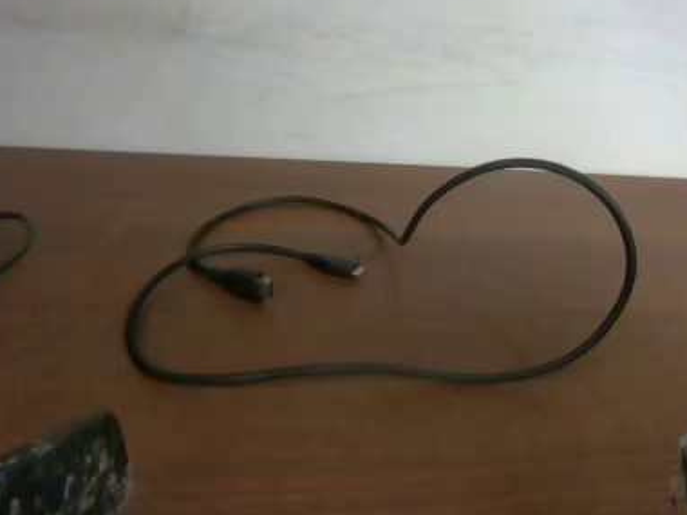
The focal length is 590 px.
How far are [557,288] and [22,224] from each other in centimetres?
42.8

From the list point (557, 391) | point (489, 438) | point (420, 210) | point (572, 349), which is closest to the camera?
point (489, 438)

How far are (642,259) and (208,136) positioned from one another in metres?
0.44

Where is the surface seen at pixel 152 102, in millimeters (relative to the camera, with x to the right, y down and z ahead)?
(-188, -156, 609)

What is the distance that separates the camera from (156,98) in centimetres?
60.7

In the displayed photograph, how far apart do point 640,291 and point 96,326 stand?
0.39m

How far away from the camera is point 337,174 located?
0.60 metres

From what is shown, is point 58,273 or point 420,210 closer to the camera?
point 58,273

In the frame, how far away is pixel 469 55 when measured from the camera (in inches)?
22.28

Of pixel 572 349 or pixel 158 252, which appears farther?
pixel 158 252

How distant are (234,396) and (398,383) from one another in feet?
0.31

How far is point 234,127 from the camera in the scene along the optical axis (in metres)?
0.62

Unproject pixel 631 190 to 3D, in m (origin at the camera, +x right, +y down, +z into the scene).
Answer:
(0.308, -0.071, 0.591)

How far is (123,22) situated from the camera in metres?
0.57

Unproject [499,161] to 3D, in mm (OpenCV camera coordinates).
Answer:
(170, -104, 619)

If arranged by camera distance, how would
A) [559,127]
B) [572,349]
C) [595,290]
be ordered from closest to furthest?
[572,349], [595,290], [559,127]

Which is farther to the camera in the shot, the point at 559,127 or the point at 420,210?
the point at 559,127

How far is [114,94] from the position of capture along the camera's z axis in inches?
23.90

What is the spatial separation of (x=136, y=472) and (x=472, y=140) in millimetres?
453

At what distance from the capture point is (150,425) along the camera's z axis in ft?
1.07

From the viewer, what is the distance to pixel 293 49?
575 millimetres

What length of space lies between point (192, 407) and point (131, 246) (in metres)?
0.19

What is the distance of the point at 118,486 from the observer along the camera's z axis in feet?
0.33
